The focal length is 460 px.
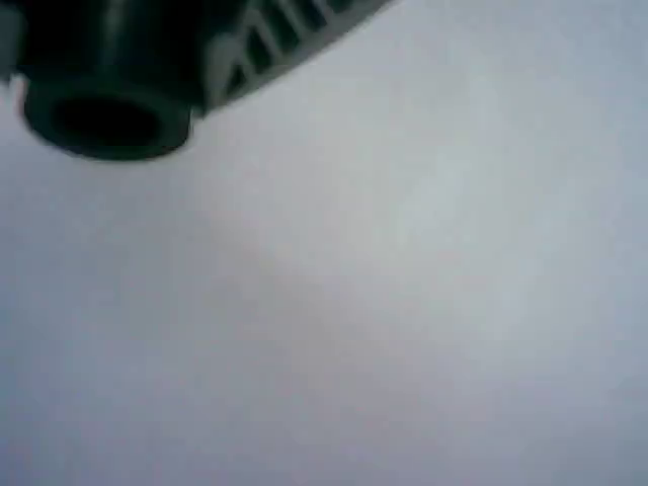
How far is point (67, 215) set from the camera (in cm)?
16.1

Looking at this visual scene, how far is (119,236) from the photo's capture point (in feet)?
0.537

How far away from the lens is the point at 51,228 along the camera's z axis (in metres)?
0.164

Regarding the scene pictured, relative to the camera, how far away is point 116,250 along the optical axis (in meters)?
0.166

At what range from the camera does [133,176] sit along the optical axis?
0.500 feet

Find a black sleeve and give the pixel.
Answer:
(106,116)

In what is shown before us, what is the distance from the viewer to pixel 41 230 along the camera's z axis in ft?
0.539

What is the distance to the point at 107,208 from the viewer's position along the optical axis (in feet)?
0.520
